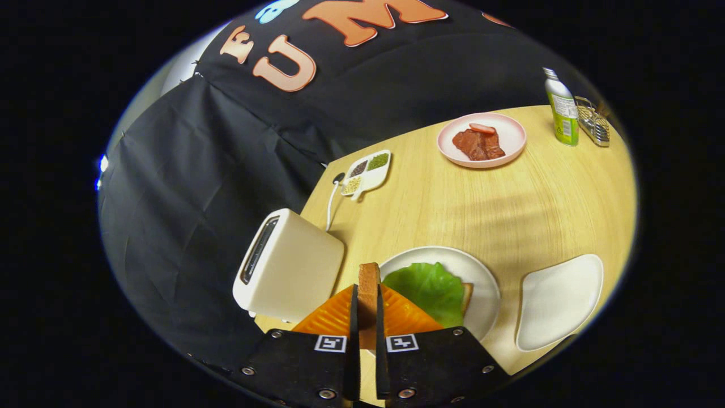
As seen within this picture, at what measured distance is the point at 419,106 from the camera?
20.32 inches

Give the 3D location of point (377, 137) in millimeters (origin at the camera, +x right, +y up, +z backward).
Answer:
(43, 364, -741)

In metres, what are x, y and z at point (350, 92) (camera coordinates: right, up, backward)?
(-0.061, 0.502, -0.548)

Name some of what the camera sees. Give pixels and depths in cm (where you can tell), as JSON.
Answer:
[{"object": "green lettuce leaf", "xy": [430, 289]}, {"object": "wire rack", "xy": [593, 124]}, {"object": "round white plate", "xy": [481, 277], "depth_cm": 17.9}, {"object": "pink plate", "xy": [510, 139], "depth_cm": 26.7}, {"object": "white toaster", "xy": [289, 266], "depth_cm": 27.0}, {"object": "green bottle", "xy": [562, 110]}]

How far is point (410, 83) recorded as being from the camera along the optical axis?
43.8cm

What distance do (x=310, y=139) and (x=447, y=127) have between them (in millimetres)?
734

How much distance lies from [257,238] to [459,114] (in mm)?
681

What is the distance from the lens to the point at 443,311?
0.173 m

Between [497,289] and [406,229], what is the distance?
204 mm

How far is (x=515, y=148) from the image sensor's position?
24.5 centimetres

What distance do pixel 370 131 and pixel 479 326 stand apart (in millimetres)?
802

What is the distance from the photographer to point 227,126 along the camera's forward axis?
26.93 inches

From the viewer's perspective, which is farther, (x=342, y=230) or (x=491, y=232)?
(x=342, y=230)

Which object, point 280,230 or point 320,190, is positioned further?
point 320,190

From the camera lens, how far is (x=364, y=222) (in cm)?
41.5

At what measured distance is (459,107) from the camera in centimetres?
44.9

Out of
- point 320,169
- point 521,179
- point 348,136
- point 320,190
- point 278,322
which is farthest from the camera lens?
point 320,169

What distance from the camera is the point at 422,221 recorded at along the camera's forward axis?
1.042ft
